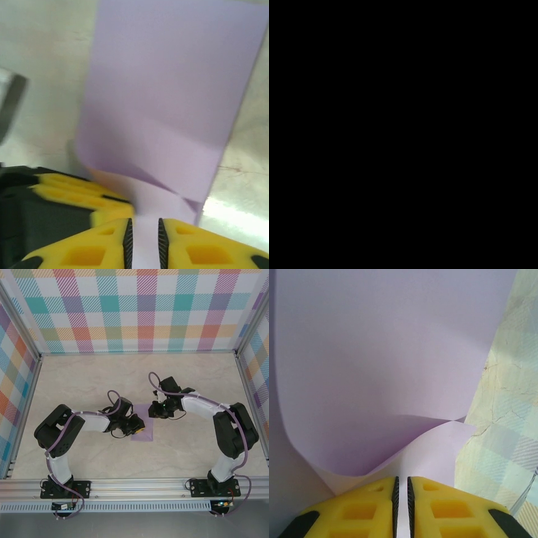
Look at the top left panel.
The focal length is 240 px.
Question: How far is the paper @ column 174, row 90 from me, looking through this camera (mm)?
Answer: 133 mm

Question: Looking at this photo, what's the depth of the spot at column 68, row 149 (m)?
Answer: 0.189 m

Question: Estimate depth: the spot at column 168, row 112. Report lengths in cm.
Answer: 13.8 cm

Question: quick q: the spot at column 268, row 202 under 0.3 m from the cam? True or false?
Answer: true

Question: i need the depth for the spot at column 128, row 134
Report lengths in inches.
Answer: 6.1 in

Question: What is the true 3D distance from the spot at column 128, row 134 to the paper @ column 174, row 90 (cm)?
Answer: 4.2 cm

